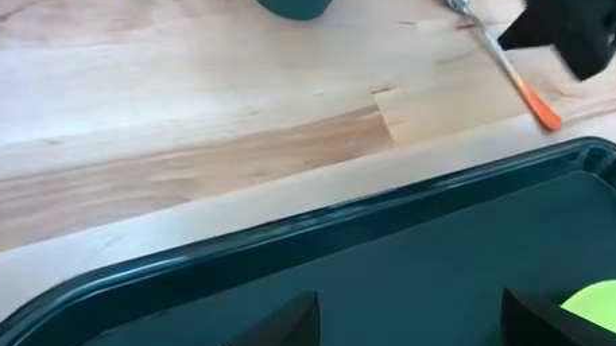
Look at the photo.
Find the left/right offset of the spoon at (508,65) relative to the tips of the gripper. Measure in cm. 10 cm right
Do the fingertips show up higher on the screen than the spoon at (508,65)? no
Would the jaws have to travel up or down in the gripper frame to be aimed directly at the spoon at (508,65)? up
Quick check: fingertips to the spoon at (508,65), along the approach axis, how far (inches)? 11 in
